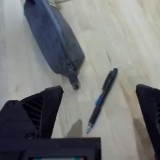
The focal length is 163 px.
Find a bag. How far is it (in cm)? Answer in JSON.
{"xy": [54, 40], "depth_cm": 31.1}
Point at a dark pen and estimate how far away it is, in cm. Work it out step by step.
Position in the image: (103, 99)
Opposite edges: (86, 133), (115, 68)
Size in pixels = √((115 − 86)² + (133 − 68)²) = 71 px
Physical size ≈ 14.6 cm
Depth = focal length × physical size / size in pixels = 163 × 14.6 / 71 = 33.5 cm
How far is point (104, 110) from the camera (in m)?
0.322
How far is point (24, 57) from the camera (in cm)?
37.5
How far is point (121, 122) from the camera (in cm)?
31.0
